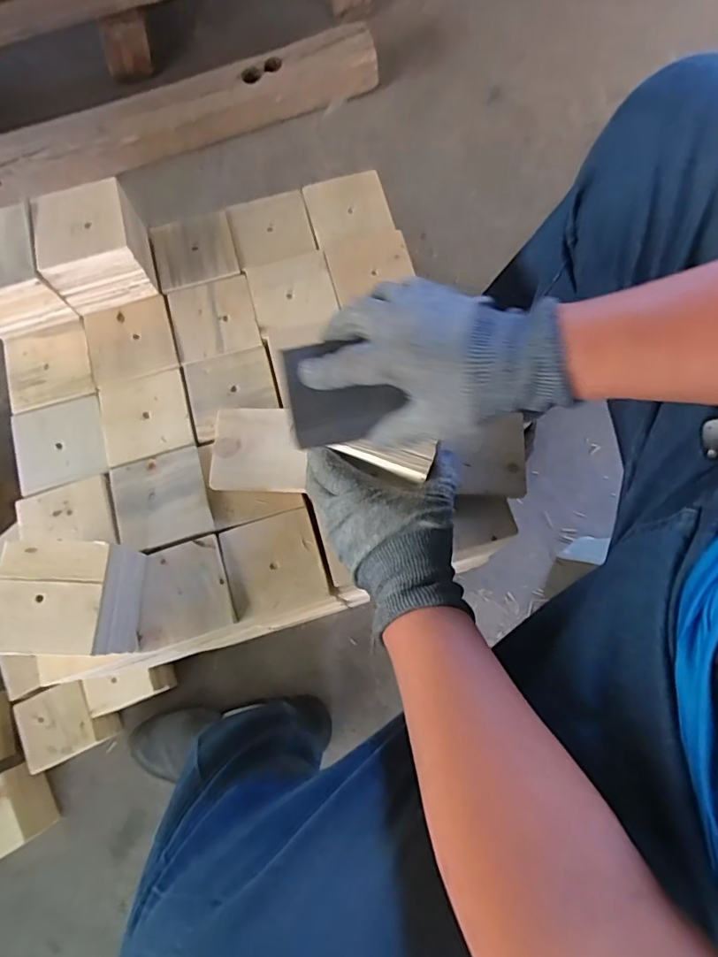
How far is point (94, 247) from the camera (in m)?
0.518
